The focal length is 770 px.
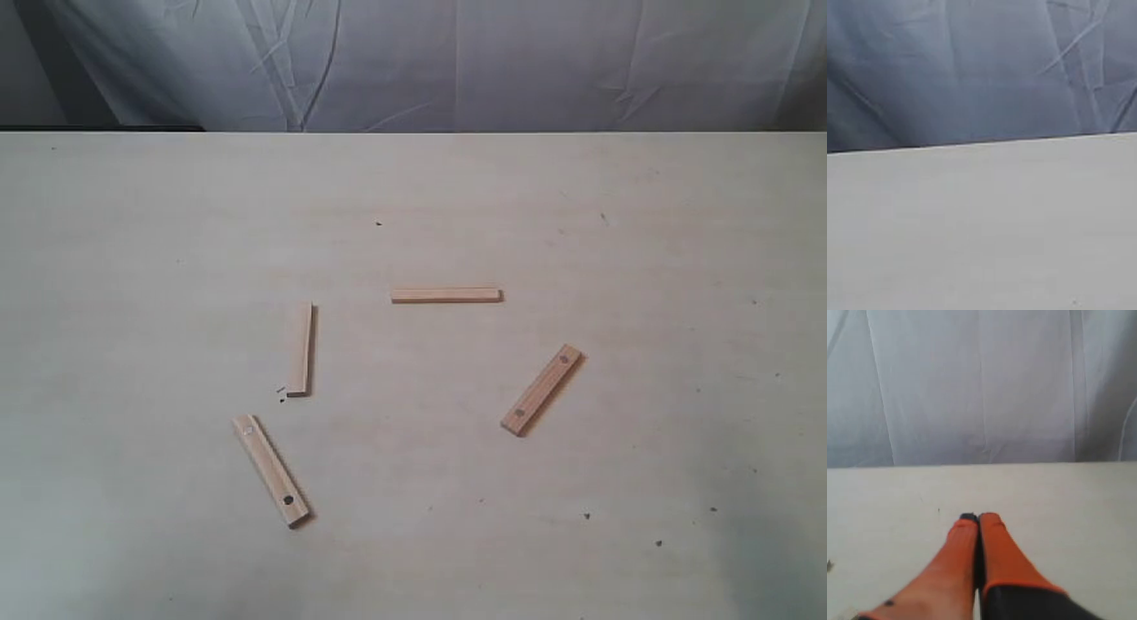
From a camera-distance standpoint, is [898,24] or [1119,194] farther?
[898,24]

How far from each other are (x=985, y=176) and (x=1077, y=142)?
103mm

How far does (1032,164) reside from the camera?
0.654 m

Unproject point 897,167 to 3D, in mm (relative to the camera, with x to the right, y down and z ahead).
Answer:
(-72, 11, 675)

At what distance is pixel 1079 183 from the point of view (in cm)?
61.4

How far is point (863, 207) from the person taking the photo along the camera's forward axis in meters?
0.611

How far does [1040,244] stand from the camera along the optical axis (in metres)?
0.530

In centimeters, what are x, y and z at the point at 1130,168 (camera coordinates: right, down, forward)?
(12.2, 1.1, 63.1)

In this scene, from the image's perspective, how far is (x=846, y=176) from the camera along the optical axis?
663mm

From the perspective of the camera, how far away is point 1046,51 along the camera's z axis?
82.2 centimetres

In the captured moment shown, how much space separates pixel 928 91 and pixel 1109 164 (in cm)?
28.7

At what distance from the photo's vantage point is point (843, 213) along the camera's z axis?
60.3 centimetres

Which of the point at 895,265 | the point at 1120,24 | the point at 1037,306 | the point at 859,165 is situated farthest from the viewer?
the point at 1120,24

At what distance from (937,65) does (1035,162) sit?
0.236m

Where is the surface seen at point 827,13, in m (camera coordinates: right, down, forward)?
(-0.159, -0.147, 0.850)

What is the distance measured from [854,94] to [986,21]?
17.8cm

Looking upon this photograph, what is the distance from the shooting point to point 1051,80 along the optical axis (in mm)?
834

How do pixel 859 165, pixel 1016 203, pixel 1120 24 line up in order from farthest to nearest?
1. pixel 1120 24
2. pixel 859 165
3. pixel 1016 203

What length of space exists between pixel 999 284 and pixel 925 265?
58 millimetres

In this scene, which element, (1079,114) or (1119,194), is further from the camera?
(1079,114)

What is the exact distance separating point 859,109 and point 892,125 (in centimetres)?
4.0

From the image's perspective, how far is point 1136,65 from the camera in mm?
814

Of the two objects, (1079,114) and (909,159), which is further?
(1079,114)
